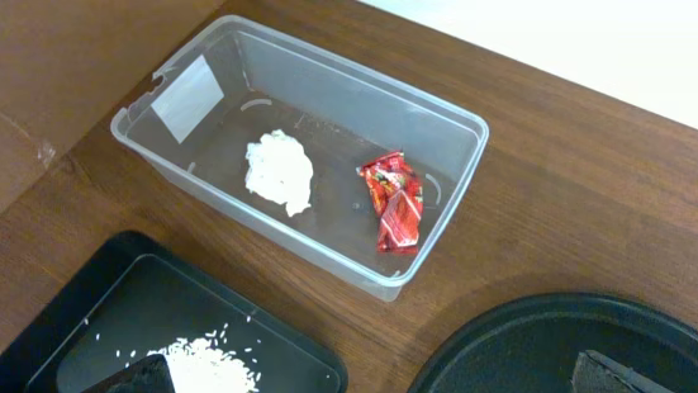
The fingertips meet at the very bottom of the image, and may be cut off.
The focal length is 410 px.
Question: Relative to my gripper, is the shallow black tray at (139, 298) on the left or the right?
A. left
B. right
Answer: A.

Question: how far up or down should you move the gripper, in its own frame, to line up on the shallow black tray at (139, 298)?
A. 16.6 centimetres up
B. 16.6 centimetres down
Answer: B.

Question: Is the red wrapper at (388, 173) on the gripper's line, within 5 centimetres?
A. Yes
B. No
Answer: B.

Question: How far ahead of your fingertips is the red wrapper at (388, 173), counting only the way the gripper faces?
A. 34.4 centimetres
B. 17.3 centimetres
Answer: A.

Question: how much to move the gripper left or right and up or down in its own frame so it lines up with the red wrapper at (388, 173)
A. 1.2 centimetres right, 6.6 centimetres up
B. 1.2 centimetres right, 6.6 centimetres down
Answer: B.

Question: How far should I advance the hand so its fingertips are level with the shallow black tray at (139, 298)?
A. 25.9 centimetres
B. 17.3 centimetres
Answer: A.

